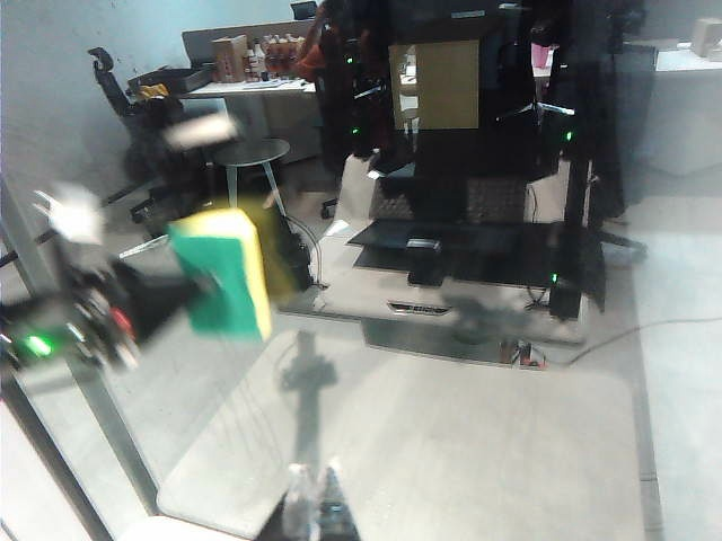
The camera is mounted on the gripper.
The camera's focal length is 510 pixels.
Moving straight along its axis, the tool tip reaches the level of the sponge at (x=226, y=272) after 32 cm.
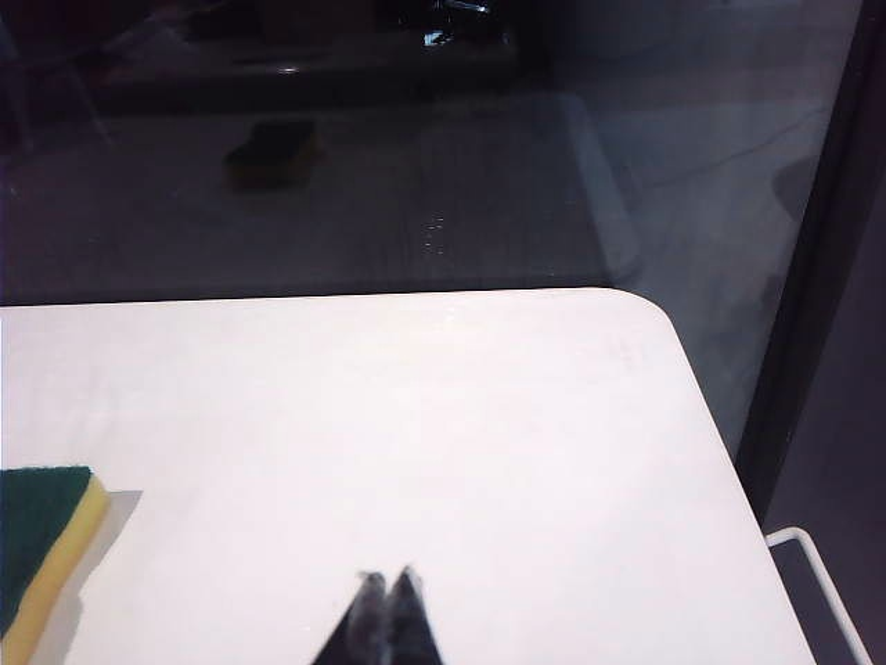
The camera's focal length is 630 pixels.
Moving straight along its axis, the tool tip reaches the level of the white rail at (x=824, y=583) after 13 cm.
